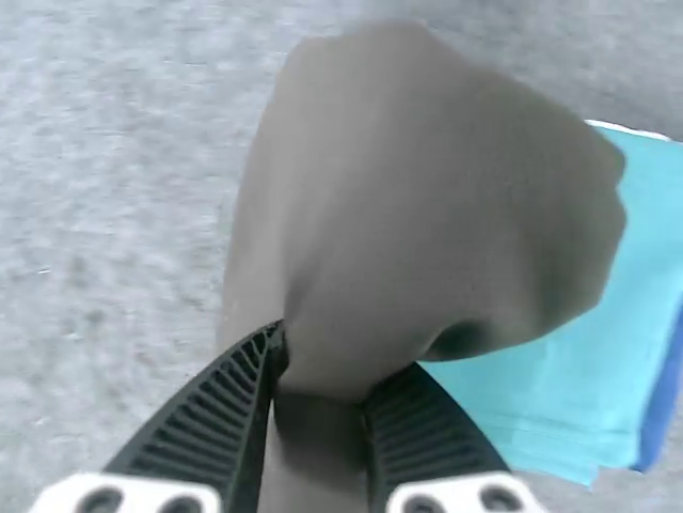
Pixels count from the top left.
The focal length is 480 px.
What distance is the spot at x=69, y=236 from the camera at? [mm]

277 millimeters

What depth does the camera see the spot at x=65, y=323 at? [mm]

279 millimeters

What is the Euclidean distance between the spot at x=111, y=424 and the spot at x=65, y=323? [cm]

6.5 centimeters

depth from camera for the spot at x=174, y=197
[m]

0.278 meters

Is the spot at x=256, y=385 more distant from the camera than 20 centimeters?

no

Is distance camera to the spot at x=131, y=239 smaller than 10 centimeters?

no

